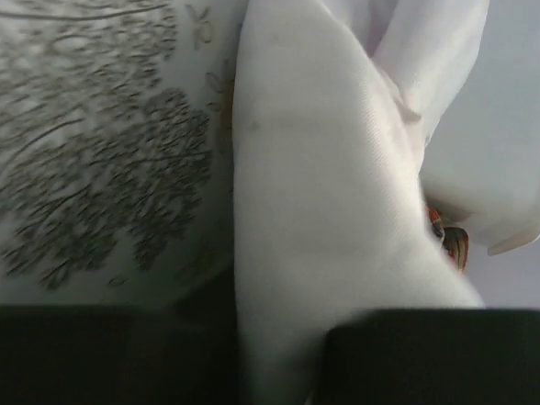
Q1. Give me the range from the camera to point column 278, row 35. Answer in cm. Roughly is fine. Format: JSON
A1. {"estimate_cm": 10}

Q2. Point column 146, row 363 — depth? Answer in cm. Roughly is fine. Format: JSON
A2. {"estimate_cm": 5}

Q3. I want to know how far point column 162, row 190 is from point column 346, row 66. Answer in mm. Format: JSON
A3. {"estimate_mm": 60}

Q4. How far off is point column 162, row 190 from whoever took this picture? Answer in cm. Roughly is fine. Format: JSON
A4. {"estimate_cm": 10}

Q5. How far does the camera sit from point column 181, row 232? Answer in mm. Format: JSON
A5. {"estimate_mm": 117}

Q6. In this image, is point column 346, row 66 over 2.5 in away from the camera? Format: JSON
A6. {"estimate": true}

